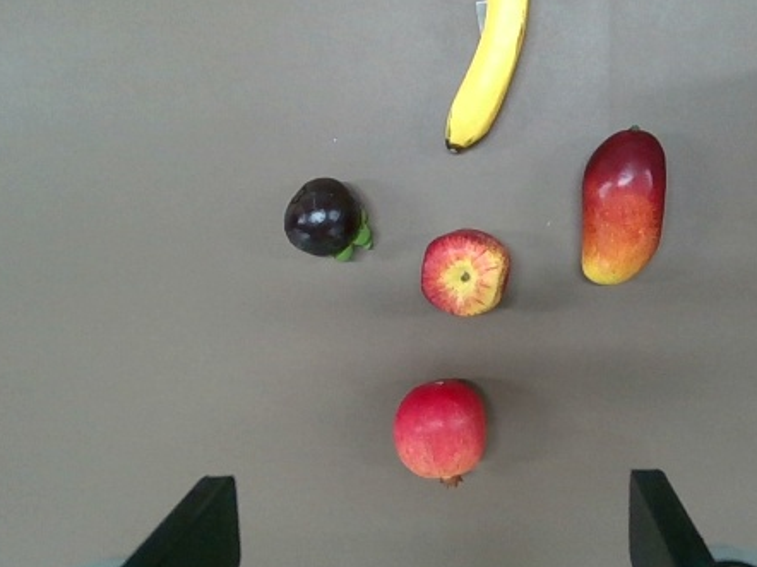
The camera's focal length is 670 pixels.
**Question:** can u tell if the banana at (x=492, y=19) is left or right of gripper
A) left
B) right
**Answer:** B

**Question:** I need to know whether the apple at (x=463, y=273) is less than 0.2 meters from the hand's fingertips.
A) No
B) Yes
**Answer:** A

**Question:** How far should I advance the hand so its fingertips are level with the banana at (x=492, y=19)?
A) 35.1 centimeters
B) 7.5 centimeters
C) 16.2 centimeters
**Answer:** A

